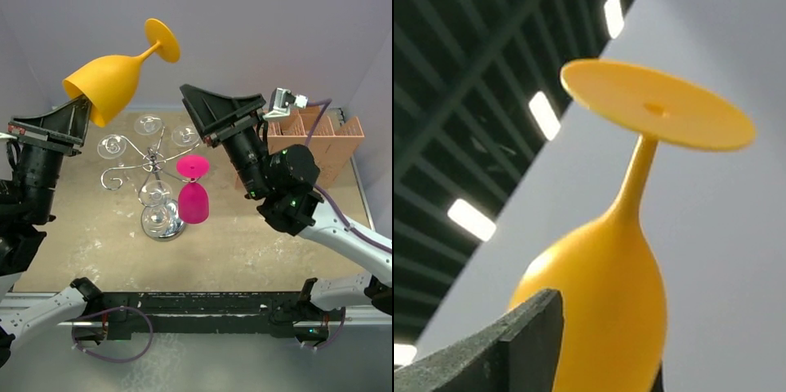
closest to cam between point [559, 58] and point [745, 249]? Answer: point [745, 249]
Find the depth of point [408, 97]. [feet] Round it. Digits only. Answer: 7
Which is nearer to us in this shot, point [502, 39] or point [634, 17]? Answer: point [634, 17]
